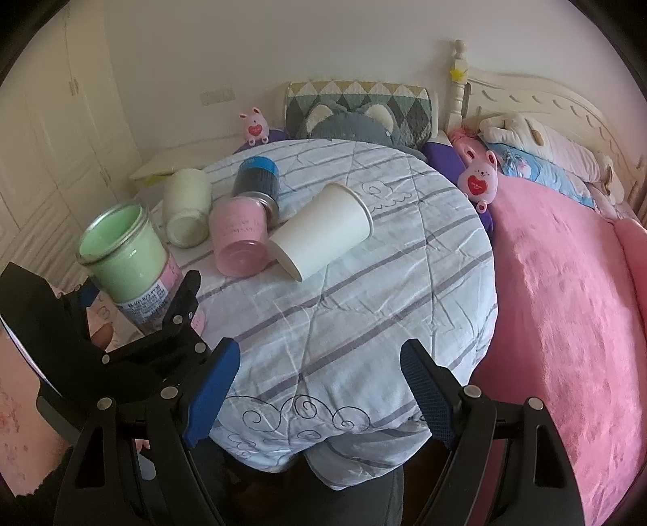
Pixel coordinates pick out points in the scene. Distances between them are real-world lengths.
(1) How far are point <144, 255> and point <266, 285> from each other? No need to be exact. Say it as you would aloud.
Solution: one hundred thirty-two millimetres
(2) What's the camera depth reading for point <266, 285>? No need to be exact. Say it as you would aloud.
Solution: two hundred fifty millimetres
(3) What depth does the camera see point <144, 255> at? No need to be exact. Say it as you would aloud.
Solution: one hundred thirty-five millimetres
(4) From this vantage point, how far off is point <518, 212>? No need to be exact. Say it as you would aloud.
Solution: five hundred fifty-one millimetres
